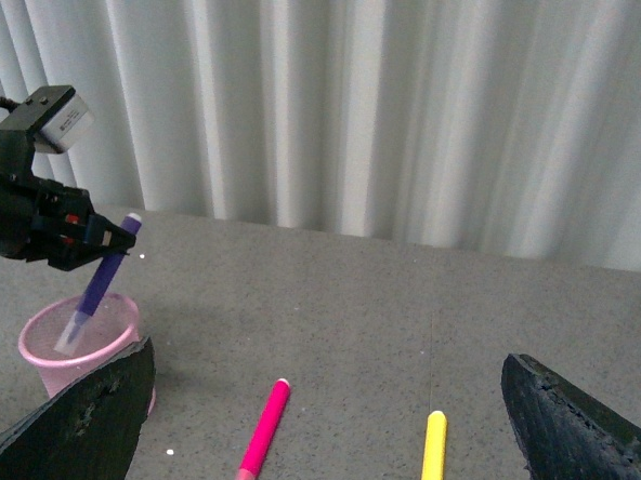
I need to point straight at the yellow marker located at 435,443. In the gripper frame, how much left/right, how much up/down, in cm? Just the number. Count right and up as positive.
(10.5, -22.9)
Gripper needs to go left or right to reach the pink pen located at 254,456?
left
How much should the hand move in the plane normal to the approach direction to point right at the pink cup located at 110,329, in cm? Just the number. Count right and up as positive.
(-17.2, -17.1)
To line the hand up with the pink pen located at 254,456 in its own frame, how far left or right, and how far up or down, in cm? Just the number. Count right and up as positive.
(-4.0, -23.0)
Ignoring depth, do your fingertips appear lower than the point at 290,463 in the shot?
no
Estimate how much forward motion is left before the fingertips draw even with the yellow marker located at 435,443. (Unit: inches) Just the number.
6.0
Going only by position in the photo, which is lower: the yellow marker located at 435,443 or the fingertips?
the yellow marker located at 435,443
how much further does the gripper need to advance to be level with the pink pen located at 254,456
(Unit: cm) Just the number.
14.0
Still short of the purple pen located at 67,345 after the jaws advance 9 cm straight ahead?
yes
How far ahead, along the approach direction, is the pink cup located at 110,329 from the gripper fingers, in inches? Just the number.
8.9
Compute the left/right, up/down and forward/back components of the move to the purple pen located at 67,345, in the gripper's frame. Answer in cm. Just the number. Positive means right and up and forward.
(-20.8, -18.1, 21.4)
